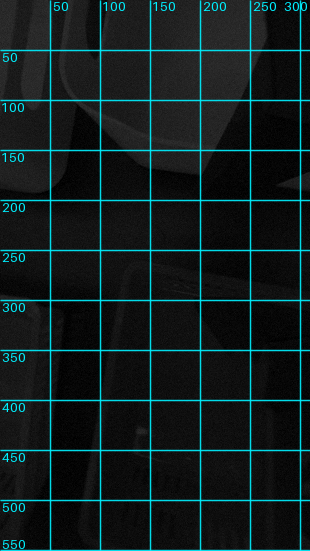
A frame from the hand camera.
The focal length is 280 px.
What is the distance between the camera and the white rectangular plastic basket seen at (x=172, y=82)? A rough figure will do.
186mm

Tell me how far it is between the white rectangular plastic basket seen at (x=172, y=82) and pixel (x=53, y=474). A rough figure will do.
289mm

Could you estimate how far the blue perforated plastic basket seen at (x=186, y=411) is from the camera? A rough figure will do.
188mm

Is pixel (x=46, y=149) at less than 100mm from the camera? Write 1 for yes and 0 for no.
0

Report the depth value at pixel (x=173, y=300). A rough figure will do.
188mm

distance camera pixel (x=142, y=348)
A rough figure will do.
186mm

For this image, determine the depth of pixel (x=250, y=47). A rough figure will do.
180mm

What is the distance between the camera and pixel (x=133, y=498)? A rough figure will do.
165mm

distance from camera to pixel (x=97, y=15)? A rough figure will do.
191mm

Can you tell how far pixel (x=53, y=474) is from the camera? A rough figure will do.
201mm

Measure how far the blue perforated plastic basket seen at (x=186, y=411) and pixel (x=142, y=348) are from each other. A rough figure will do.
53mm

